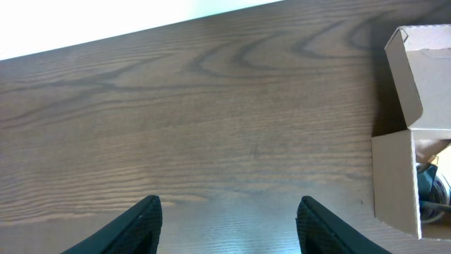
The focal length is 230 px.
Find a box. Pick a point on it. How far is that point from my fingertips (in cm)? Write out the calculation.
Where the fingertips would meet: pixel (224, 208), depth ≈ 9.5 cm
Box: pixel (418, 46), depth ≈ 32.7 cm
Ahead = object depth − fingertip depth = 32.7 − 9.5 = 23.2 cm
Right of the fingertips ≈ 27.9 cm
Down from the fingertips ≈ -15.1 cm
Distance = √(ahead² + right² + down²) = √(23.2² + 27.9² + (-15.1)²) = 39.3 cm
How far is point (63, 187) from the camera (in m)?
0.44
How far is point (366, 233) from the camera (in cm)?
36.9
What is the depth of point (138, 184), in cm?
42.7
